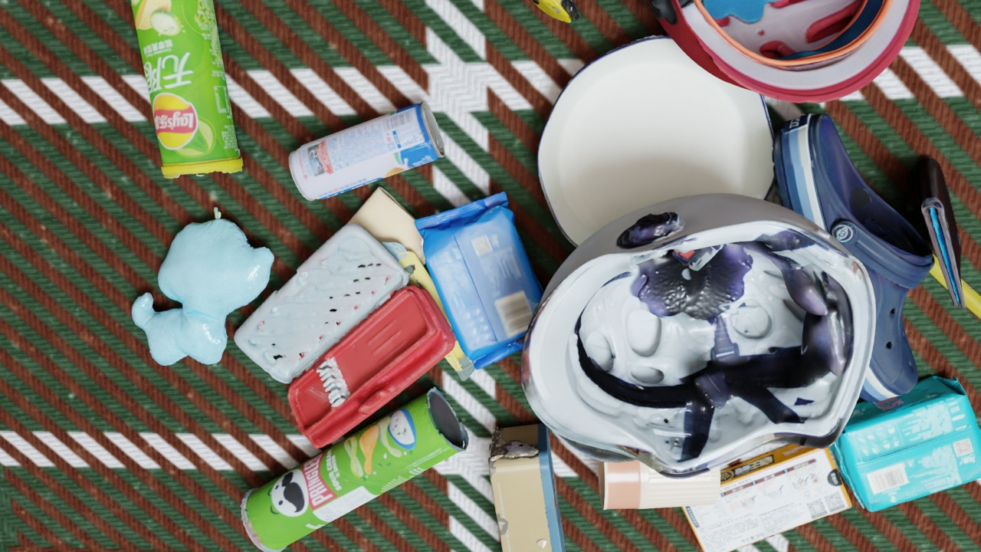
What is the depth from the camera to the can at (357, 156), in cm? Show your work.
Edges: (292, 179), (438, 128)
Real span parallel to the image plane ≈ 14.1 cm
Apparent span = √((438 - 292)² + (179 - 128)²) = 155 px
Focal length ≈ 700 px
Depth = focal length × real span / apparent span = 700 × 14.1 / 155 = 63.7 cm
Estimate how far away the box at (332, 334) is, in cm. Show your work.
Edges: (292, 413), (434, 300)
Real span parallel to the image plane ≈ 17.5 cm
Apparent span = √((434 - 292)² + (413 - 300)²) = 181 px
Depth = focal length × real span / apparent span = 700 × 17.5 / 181 = 67.7 cm
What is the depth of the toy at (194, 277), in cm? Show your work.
Edges: (241, 229), (157, 362)
Real span parallel to the image plane ≈ 15.5 cm
Apparent span = √((241 - 157)² + (362 - 229)²) = 157 px
Depth = focal length × real span / apparent span = 700 × 15.5 / 157 = 69.1 cm
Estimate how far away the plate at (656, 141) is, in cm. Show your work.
Edges: (537, 172), (768, 114)
Real span parallel to the image plane ≈ 21.3 cm
Apparent span = √((768 - 537)² + (172 - 114)²) = 238 px
Depth = focal length × real span / apparent span = 700 × 21.3 / 238 = 62.6 cm
